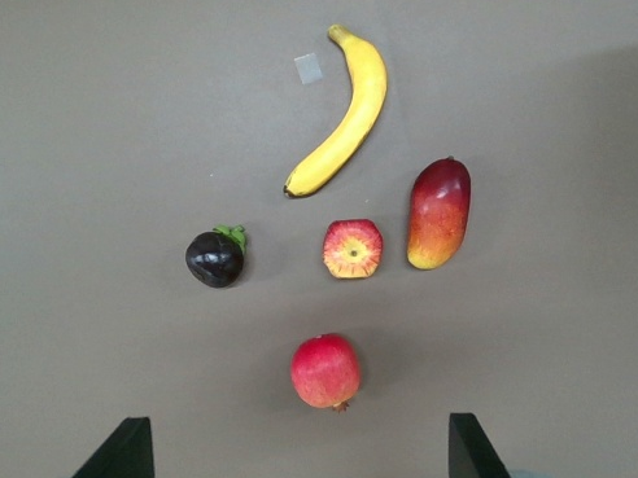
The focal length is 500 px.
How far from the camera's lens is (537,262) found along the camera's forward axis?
572 mm

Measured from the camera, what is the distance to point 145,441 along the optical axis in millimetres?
150

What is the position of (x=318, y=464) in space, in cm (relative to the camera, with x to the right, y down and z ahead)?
(0.0, 27.6, 61.5)

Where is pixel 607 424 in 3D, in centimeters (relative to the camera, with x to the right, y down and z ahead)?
(35.1, 22.6, 59.5)

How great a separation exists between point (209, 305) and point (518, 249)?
0.36m

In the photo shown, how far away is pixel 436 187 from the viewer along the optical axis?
514mm

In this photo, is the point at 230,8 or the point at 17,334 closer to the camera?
the point at 230,8

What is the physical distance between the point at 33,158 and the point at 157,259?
180 millimetres

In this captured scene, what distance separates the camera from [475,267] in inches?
22.65

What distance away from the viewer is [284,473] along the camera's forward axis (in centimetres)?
61.8

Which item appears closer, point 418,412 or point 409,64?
point 409,64

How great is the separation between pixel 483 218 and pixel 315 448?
0.34 metres

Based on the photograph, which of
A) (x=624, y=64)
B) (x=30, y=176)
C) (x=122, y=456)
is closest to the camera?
(x=122, y=456)

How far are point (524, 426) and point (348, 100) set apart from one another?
442mm

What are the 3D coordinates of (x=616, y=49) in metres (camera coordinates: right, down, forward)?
(0.329, -0.209, 0.538)

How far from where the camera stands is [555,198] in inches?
22.12

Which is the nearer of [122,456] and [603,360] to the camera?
[122,456]

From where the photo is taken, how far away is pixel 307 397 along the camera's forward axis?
0.55m

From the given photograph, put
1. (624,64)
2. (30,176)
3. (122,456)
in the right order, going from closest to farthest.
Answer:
(122,456), (624,64), (30,176)

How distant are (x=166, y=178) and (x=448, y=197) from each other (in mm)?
312

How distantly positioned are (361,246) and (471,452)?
1.320ft

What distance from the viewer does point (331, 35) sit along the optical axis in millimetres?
540

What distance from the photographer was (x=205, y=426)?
61.3 cm
